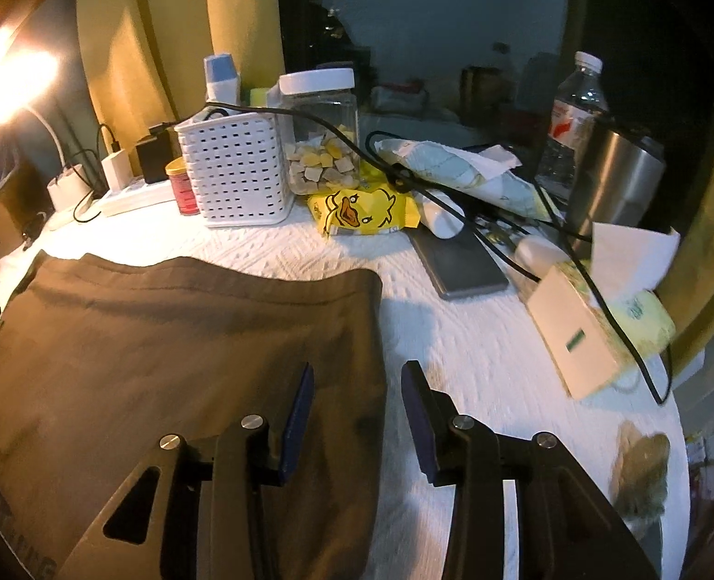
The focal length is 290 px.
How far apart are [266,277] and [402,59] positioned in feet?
1.61

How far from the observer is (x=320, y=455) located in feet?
0.40

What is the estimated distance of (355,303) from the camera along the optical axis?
186 millimetres

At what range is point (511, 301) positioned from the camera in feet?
0.67

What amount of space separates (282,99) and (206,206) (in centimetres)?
13.0

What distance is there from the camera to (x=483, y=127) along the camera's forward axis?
46.3 centimetres

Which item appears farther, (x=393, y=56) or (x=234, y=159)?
(x=393, y=56)

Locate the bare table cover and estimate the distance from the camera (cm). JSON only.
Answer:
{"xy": [476, 342], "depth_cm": 17.9}

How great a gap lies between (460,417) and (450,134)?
1.788 feet

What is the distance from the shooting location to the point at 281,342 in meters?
0.17

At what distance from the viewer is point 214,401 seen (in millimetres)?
132

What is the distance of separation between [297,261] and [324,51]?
0.42m

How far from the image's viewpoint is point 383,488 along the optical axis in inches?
4.66

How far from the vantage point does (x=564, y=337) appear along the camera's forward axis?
154 millimetres

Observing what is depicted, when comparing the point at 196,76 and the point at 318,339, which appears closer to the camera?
the point at 318,339

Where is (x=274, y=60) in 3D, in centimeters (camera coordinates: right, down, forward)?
(-8.4, -23.5, 21.2)

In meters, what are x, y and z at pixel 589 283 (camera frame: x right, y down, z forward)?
(0.152, -0.005, 0.141)

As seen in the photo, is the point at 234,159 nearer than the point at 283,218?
Yes
